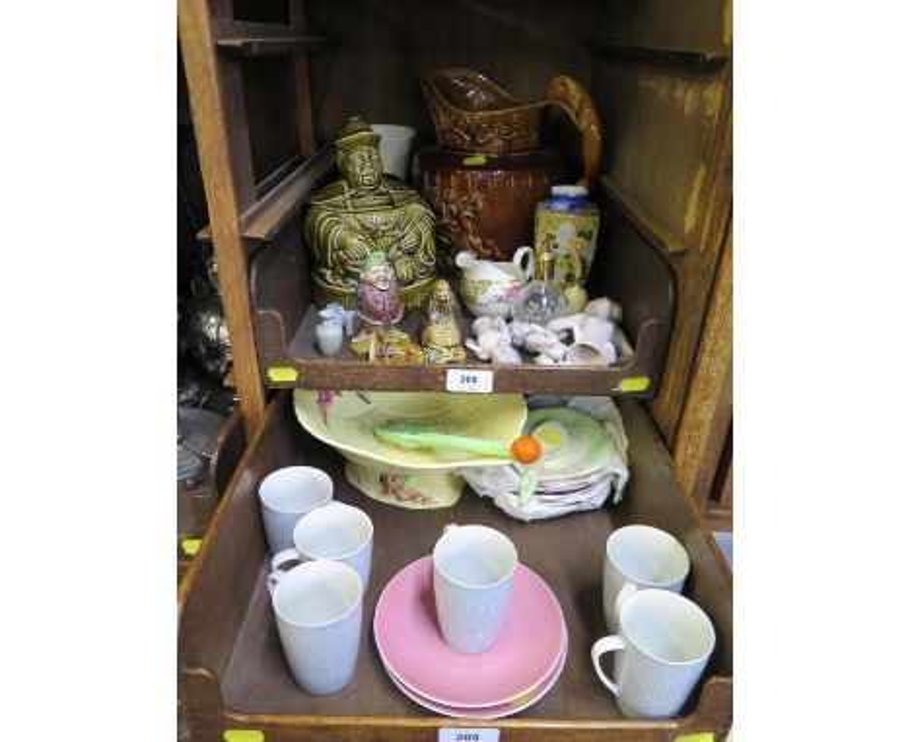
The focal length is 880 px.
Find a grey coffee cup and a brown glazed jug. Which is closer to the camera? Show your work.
Grey coffee cup: pixel (319, 622), depth ≈ 75.4 cm
Brown glazed jug: pixel (494, 160), depth ≈ 102.9 cm
Comparison: 75.4 < 102.9
Answer: grey coffee cup
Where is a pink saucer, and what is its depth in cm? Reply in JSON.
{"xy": [455, 669], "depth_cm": 76.3}
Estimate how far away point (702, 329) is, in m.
0.795
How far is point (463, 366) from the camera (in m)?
0.844
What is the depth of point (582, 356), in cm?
86.9
